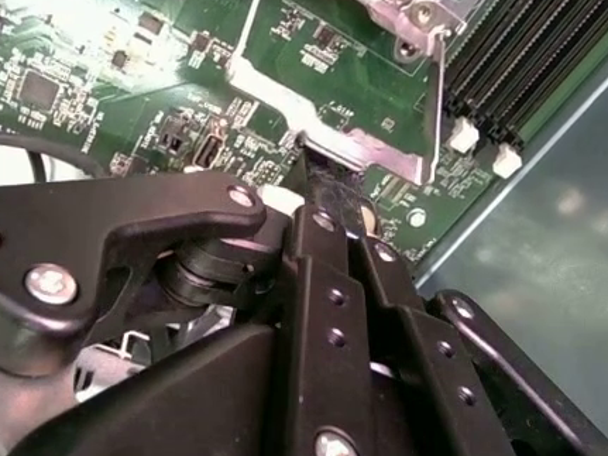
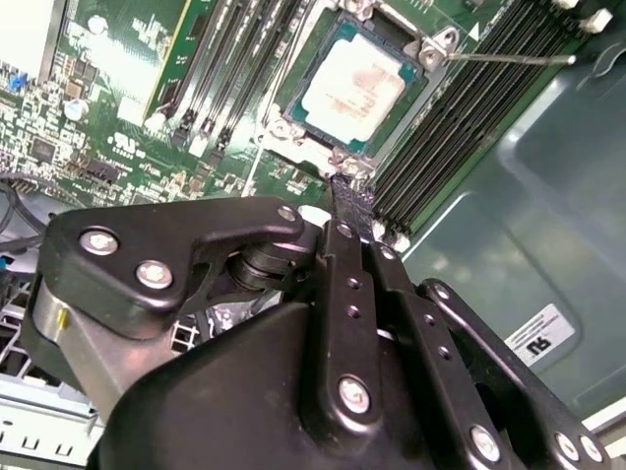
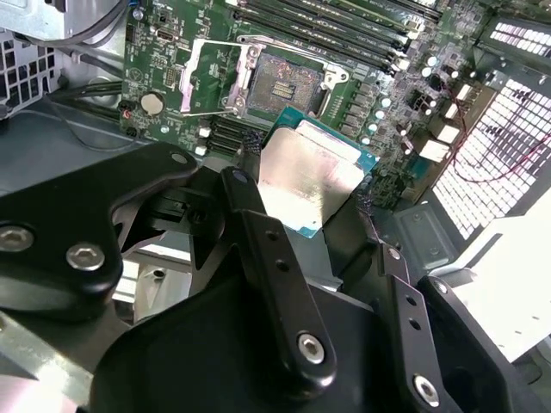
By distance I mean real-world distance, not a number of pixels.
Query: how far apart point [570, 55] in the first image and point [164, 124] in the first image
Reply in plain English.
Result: Around 14.1 centimetres, point to point.
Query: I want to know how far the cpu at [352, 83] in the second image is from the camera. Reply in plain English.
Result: About 19.6 centimetres.
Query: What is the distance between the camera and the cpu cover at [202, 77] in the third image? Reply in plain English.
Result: That's 30.8 centimetres.
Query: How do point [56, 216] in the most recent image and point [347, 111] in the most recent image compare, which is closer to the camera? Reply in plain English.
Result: Point [56, 216] in the most recent image is the nearer one.
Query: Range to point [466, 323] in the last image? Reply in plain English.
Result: Roughly 9.6 centimetres.
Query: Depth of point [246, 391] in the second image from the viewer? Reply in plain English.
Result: 6.3 centimetres, roughly.
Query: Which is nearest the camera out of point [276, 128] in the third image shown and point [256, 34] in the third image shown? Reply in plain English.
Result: point [276, 128] in the third image shown
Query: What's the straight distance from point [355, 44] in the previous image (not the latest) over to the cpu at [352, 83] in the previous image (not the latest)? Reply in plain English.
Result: Best guess: 1.8 centimetres.
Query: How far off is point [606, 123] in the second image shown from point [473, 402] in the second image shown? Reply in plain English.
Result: That's roughly 16.6 centimetres.
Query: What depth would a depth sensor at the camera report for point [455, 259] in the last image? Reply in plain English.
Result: Close to 25.7 centimetres.
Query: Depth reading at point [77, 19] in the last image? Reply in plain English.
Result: Depth: 22.7 centimetres.
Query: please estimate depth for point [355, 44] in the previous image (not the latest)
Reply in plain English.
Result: Maybe 18.6 centimetres.
